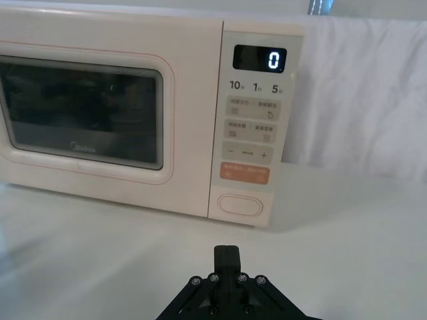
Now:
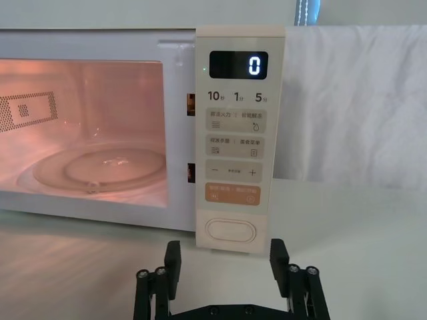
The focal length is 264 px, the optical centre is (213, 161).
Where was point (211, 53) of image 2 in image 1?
[236, 46]
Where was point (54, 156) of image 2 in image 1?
hidden
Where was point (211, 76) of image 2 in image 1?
[234, 67]
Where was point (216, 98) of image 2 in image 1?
[237, 87]
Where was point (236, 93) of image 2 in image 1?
[255, 84]
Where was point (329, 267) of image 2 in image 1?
[323, 241]
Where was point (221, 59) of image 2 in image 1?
[244, 53]
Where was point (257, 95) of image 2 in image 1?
[274, 86]
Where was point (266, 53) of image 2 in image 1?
[285, 50]
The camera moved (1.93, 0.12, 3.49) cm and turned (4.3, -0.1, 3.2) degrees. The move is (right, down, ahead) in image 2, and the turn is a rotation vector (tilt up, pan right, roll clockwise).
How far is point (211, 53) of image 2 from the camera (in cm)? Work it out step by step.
In image 1: (236, 46)
Lens distortion: small
Corrected for the turn = (236, 46) rotated by (-4.3, 0.1, -3.2) degrees = (230, 68)
Disparity in x = 230 − 211 = 19 px
Pixels from centre = 230 − 213 = 17 px
Depth = (focal length × move right − pixels from centre × move ahead) / disparity = (264 × 1.93 − 17 × 3.49) / 19 = (509.52 − 59.33) / 19 = 450.19 / 19 = 23.7 cm
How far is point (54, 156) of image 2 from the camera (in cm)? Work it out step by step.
In image 1: hidden, so can't triangulate
Depth by eye ≈ 47.7 cm
